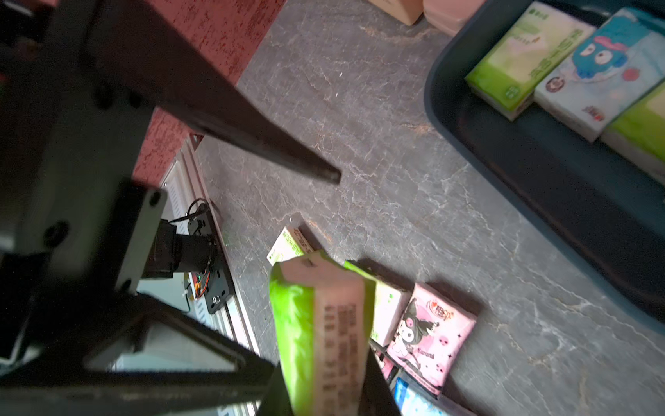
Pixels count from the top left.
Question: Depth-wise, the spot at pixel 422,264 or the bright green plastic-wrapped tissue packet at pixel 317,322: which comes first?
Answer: The bright green plastic-wrapped tissue packet at pixel 317,322

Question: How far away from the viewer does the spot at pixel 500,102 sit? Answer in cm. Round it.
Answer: 23 cm

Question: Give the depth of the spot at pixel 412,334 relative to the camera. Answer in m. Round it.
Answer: 0.24 m

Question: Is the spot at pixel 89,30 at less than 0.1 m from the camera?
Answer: Yes

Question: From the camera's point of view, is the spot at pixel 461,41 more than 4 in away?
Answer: Yes

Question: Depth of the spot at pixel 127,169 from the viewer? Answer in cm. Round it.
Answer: 9 cm

